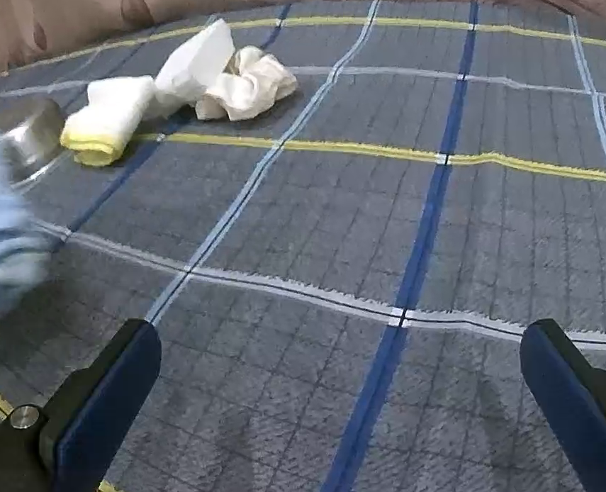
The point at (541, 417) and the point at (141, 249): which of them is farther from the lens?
point at (141, 249)
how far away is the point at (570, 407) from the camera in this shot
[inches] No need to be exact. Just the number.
3
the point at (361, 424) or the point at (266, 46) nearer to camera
point at (361, 424)
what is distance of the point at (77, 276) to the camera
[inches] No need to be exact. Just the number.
9
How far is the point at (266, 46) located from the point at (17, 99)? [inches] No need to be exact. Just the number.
16
